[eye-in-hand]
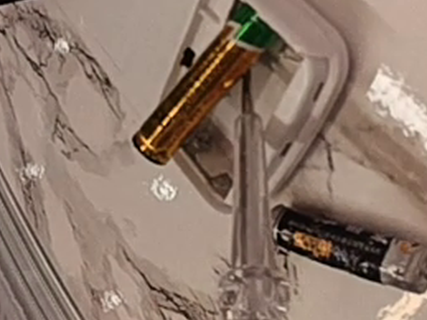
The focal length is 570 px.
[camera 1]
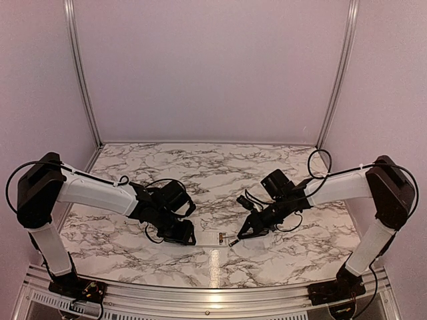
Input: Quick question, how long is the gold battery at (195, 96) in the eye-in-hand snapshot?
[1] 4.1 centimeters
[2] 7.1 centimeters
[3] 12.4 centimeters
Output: [1]
